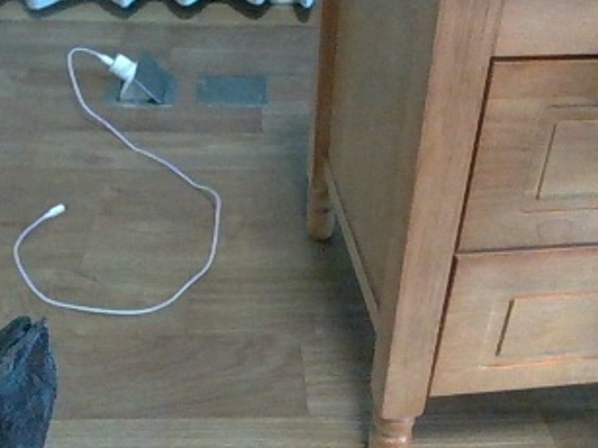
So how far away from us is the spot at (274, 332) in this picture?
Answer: Estimated at 0.871 m.
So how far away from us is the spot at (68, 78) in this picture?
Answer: Estimated at 1.388 m.
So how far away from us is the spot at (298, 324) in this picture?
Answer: Estimated at 0.884 m.
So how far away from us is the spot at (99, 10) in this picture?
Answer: Estimated at 1.661 m.
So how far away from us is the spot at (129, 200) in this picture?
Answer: Estimated at 1.075 m.
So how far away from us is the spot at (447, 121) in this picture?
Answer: Estimated at 0.481 m.
